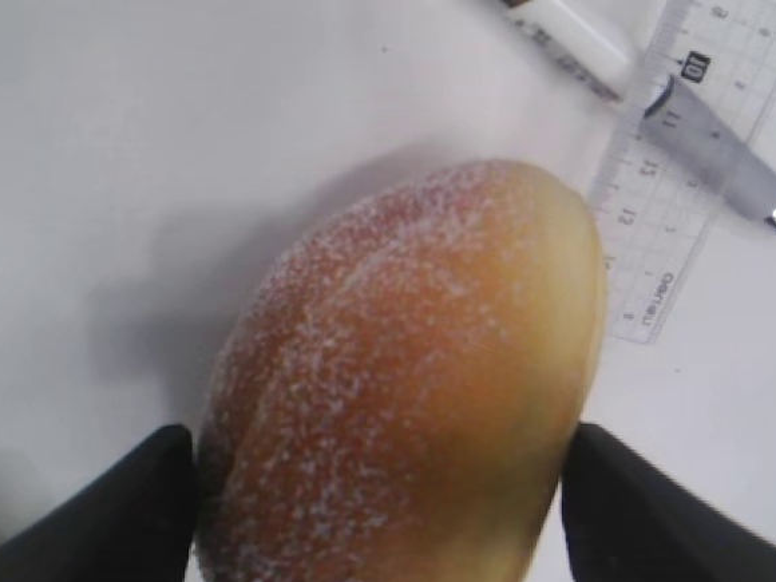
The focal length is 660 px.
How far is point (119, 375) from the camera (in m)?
0.139
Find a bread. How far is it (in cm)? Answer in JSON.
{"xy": [403, 373], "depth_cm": 9.1}
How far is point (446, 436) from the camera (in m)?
0.091
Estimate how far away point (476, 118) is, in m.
0.130
